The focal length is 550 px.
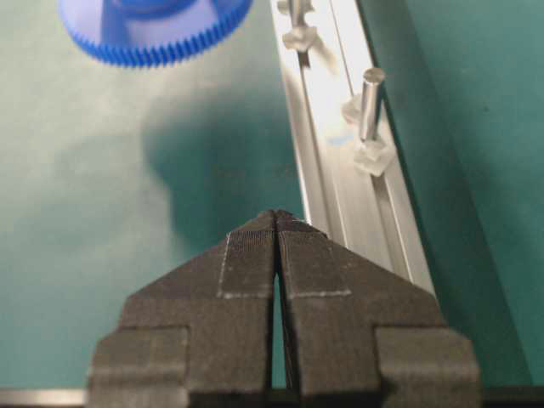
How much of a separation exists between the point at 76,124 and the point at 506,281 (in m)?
0.304

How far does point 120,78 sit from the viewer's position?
0.416 metres

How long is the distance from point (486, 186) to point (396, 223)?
0.069 meters

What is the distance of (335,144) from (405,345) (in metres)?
0.274

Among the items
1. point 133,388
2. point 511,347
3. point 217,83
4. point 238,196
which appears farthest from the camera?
point 217,83

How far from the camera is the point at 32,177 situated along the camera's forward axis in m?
0.379

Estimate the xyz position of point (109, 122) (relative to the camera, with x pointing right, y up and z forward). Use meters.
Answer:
(-0.114, 0.064, 0.396)

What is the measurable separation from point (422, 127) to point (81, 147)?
235 millimetres

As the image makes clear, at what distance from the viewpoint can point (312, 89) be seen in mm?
369

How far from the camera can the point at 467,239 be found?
1.069 ft

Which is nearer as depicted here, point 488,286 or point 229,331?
point 229,331

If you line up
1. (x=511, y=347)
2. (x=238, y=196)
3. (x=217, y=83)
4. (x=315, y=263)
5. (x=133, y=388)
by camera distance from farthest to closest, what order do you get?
(x=217, y=83) > (x=238, y=196) > (x=511, y=347) > (x=315, y=263) > (x=133, y=388)

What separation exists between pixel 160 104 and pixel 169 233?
10.6 centimetres

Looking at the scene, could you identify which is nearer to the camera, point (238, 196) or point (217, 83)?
point (238, 196)

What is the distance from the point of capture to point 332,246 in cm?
12.3

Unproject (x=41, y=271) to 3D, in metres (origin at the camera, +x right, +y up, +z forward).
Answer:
(-0.141, -0.037, 0.344)

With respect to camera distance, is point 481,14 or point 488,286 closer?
point 488,286

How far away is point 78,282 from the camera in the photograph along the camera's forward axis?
0.337 m

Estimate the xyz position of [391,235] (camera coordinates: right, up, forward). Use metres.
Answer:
(0.071, -0.013, 0.319)

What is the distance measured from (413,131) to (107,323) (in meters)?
0.228

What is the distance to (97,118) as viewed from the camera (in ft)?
1.310

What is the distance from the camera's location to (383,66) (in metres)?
0.395

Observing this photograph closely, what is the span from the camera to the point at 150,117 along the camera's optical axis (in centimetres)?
39.5
